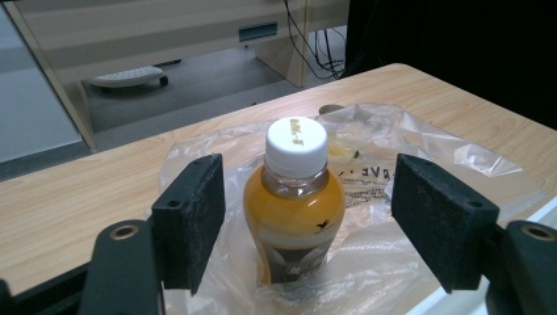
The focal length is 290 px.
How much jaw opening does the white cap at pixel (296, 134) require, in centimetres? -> 2.8 cm
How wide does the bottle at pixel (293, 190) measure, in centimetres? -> 5.4 cm
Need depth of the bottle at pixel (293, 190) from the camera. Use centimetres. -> 14.2 cm
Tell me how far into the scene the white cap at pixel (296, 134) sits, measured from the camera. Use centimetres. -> 13.5 cm
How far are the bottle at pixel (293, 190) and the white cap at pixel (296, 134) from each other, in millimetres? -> 28 mm
